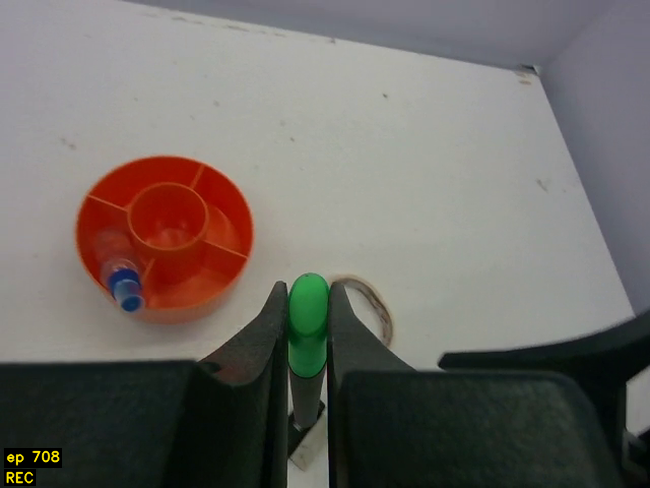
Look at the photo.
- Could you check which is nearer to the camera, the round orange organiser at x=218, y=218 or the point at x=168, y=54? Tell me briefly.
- The nearer one is the round orange organiser at x=218, y=218.
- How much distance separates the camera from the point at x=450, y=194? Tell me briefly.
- The point at x=450, y=194 sits about 59.8cm away.
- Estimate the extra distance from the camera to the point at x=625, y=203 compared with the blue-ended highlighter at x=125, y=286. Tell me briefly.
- 38.4cm, approximately.
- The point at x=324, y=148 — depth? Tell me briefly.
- Estimated at 55.5cm.
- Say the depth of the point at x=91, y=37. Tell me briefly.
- Maybe 50.5cm.
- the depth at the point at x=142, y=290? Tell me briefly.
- Looks like 32.4cm.
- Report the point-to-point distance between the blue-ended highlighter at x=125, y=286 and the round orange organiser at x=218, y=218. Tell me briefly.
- The distance is about 14.5cm.
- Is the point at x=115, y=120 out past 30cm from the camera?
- yes
